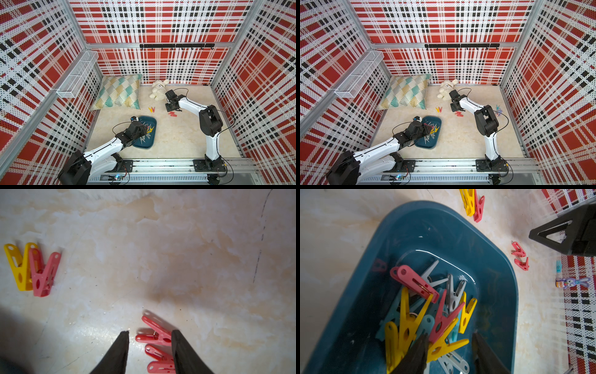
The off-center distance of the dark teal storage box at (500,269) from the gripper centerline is 3 inches to the right.
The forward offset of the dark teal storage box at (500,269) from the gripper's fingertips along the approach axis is 3 inches.
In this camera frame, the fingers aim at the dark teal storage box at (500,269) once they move up.
